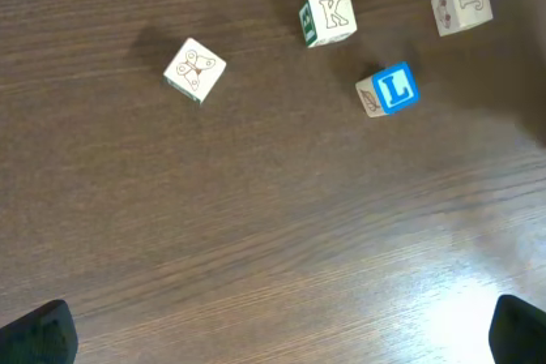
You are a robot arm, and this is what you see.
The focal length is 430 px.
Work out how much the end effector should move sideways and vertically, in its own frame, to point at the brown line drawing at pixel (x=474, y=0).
Right: 5.6 in; up: 1.9 in.
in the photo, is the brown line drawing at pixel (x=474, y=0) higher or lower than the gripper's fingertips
Higher.
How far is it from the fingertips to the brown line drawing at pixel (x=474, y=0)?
12.2 in.
